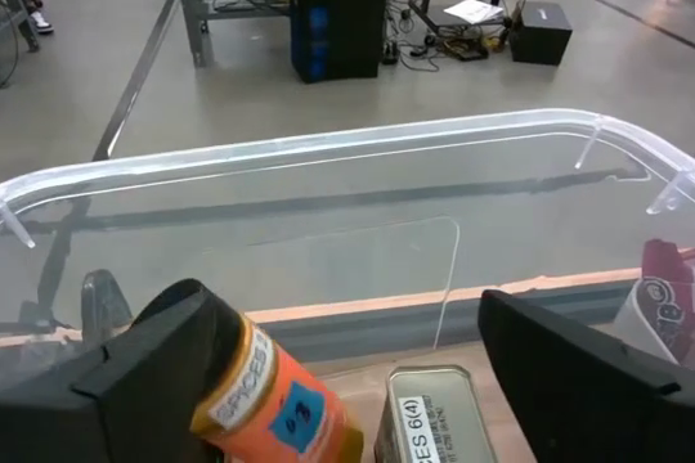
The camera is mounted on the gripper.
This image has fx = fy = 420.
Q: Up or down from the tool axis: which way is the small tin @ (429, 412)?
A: down
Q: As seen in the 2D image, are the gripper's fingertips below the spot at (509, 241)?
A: yes
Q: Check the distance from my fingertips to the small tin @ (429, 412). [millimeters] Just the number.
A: 66
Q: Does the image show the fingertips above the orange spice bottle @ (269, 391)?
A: yes
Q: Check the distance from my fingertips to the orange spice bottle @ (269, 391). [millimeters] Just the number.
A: 65
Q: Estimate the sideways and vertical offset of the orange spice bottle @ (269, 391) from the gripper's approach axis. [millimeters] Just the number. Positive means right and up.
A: [-25, -52]
